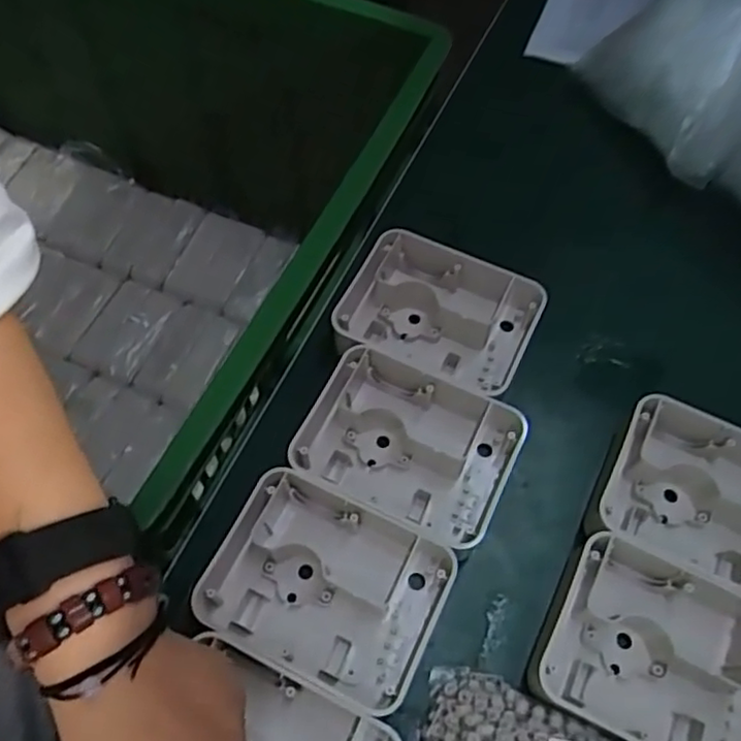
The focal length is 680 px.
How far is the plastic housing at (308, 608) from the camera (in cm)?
40.0
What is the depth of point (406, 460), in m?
0.424
